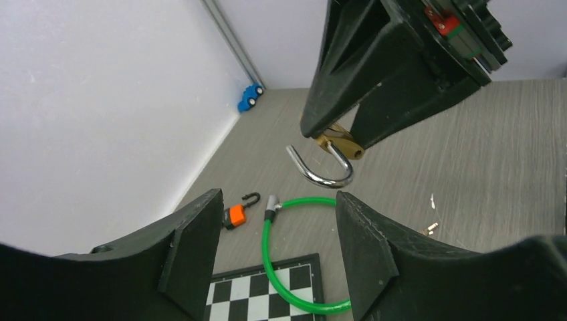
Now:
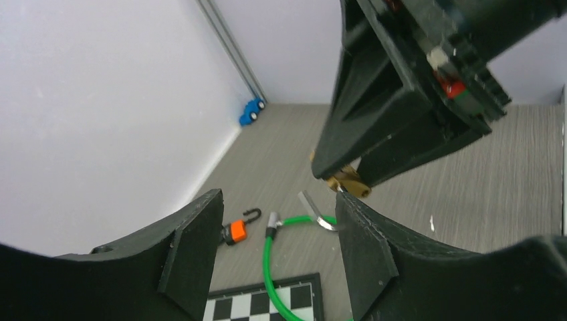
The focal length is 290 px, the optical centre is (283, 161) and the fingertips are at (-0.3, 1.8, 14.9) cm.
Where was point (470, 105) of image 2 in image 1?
[466, 48]
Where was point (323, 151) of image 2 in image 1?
[312, 108]
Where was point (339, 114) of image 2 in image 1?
[328, 67]
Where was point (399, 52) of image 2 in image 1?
out of view
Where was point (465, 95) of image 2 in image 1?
[459, 31]
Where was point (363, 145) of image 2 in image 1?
[352, 94]
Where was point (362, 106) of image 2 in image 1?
[350, 56]
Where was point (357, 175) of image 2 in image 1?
[349, 135]
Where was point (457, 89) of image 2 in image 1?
[450, 25]
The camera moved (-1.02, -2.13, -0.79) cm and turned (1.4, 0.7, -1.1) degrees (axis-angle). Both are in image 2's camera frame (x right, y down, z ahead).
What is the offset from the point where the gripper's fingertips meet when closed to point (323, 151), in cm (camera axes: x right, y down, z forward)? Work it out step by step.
In image 1: (312, 108)
Lens distortion: small
With the camera's turn undone = (312, 108) rotated by (-1.4, -0.7, 1.1) degrees = (309, 116)
Disparity in y = 116 − 151 = -35 px
Pixels from centre = 116 − 161 = -45 px
Depth = (focal length × move down − pixels from centre × move ahead) / disparity = (290 × (-2.13) − (-45) × (-0.79)) / (-35) = (-617.7 − 35.55) / (-35) = -653.25 / (-35) = 18.7 cm
Right of the camera = (x − centre x) × depth / focal length = (323 − 283) × 18.7 / 290 = 2.6 cm
Down from the camera = (y − centre y) × depth / focal length = (151 − 161) × 18.7 / 290 = -0.6 cm
Offset = (right, down, depth) − fingertips = (2.6, -0.6, 18.7) − (-0.3, 1.8, 14.9) = (2.9, -2.4, 3.8) cm
Between the fingers? no
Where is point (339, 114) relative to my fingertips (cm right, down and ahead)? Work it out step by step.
In image 1: (328, 67)
Lens distortion: small
With the camera's turn undone = (328, 67) rotated by (-1.4, -0.7, 1.1) degrees = (326, 76)
Disparity in y = 76 − 114 = -38 px
Pixels from centre = 76 − 161 = -85 px
Depth = (focal length × move down − pixels from centre × move ahead) / disparity = (290 × (-2.13) − (-85) × (-0.79)) / (-38) = (-617.7 − 67.15) / (-38) = -684.85 / (-38) = 18.0 cm
Right of the camera = (x − centre x) × depth / focal length = (339 − 283) × 18.0 / 290 = 3.5 cm
Down from the camera = (y − centre y) × depth / focal length = (114 − 161) × 18.0 / 290 = -2.9 cm
Offset = (right, down, depth) − fingertips = (3.5, -2.9, 18.0) − (-0.3, 1.8, 14.9) = (3.8, -4.7, 3.1) cm
Between the fingers? no
